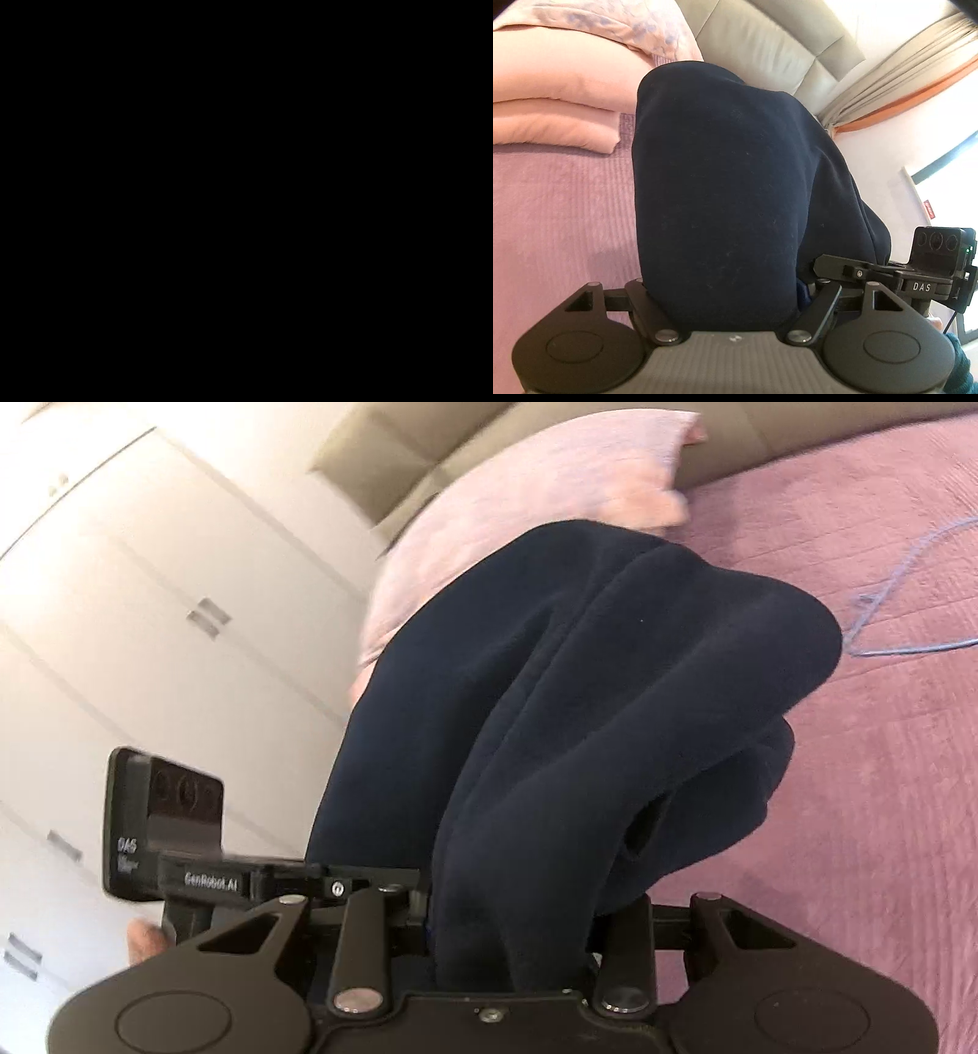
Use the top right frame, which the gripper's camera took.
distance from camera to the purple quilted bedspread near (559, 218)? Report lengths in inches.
9.9 in.
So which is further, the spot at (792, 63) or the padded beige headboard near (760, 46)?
The spot at (792, 63), by depth.
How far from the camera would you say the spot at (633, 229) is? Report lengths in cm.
I'd estimate 33.3 cm.
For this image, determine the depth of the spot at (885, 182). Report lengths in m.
I'd estimate 1.260 m.
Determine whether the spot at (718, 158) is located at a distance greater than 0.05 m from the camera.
yes
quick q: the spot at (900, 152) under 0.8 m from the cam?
no
